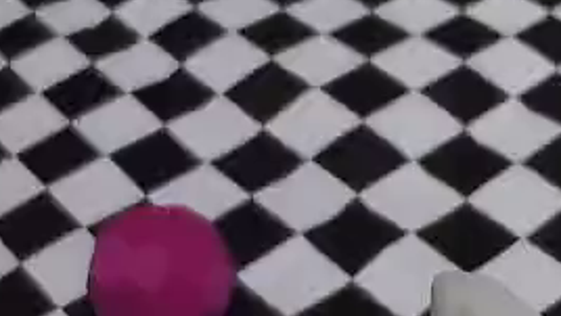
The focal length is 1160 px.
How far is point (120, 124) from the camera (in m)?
0.330
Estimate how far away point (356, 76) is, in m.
0.341
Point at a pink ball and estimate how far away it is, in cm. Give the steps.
Pixel: (162, 271)
Edges: (91, 280), (233, 280)
Size in pixels = 233 − 91 = 142 px
True size ≈ 3.2 cm
Depth = focal length × true size ÷ size in pixels = 1160 × 3.2 ÷ 142 = 26.1 cm
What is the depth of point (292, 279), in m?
0.281
